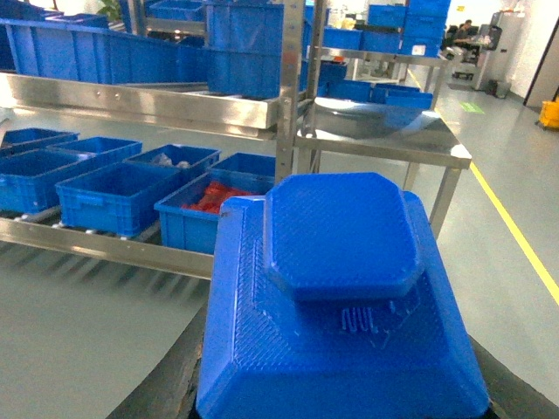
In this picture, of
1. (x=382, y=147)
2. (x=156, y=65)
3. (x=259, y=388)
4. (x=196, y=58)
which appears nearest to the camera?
(x=259, y=388)

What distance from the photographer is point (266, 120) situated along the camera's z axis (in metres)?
0.960

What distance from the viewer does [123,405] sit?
0.215ft

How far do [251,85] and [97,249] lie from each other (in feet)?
2.817

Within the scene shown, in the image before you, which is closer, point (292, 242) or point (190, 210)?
point (292, 242)

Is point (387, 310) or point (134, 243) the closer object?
point (387, 310)

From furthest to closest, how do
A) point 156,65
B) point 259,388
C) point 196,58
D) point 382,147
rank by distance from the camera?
point 196,58
point 156,65
point 382,147
point 259,388

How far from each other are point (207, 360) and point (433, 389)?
0.131ft

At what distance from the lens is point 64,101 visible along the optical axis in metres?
1.036

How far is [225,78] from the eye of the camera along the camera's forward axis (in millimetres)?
1410

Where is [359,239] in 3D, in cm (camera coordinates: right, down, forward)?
(1.3, 0.4, 6.2)

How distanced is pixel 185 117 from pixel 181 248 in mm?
496

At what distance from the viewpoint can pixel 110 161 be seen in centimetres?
180.5

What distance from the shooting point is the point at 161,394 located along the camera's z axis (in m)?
0.064

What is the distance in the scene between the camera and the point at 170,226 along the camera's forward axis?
1249mm

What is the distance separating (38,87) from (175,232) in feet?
1.939

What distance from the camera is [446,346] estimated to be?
6.1 cm

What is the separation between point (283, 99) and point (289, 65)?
0.095 meters

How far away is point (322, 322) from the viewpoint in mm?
63

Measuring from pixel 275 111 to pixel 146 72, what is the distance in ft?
1.792

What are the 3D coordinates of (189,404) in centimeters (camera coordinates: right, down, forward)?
(-1.7, 3.3, 6.2)

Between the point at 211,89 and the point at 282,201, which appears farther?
the point at 211,89

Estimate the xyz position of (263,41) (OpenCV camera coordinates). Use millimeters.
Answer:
(-91, -665, 1323)
